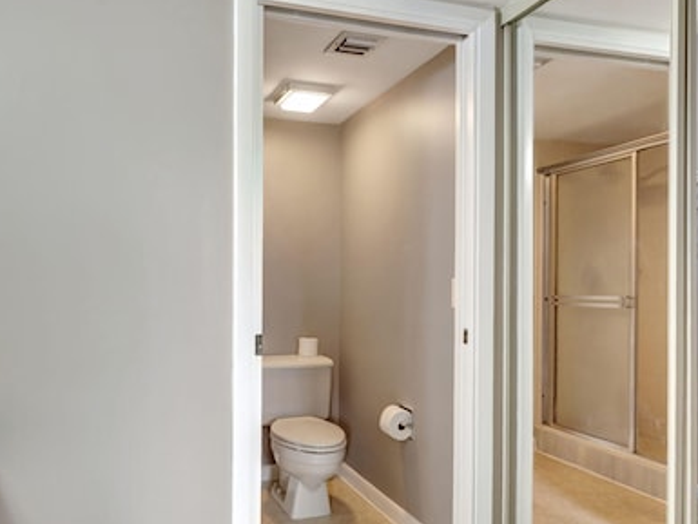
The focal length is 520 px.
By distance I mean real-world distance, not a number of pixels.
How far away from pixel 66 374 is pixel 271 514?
167cm

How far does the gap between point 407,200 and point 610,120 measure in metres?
1.06

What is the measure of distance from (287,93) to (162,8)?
1237 mm

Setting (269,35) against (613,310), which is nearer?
(613,310)

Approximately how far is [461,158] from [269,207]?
60.1 inches

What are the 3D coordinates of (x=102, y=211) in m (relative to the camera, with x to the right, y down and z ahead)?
(-0.78, -0.16, 1.54)

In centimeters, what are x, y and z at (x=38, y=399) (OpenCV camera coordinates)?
(-94, 42, 144)

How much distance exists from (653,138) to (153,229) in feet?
4.93

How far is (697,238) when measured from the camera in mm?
1493

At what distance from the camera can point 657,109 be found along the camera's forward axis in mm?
1618

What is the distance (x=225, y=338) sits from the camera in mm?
1700

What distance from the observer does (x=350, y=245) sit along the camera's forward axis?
11.0ft

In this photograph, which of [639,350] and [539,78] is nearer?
[639,350]

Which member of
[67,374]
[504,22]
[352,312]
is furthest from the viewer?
[352,312]

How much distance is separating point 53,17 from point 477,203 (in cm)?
160

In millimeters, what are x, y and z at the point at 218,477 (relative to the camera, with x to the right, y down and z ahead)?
(-440, 721, 1668)

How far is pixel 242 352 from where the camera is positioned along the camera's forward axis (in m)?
1.71

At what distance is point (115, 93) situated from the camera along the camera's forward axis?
1568 mm

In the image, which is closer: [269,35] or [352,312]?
[269,35]

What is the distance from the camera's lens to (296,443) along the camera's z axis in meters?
2.56

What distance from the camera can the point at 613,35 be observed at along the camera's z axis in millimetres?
1839

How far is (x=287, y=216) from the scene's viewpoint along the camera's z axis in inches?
133

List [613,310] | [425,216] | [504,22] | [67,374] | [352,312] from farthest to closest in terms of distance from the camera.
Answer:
[352,312], [425,216], [504,22], [613,310], [67,374]
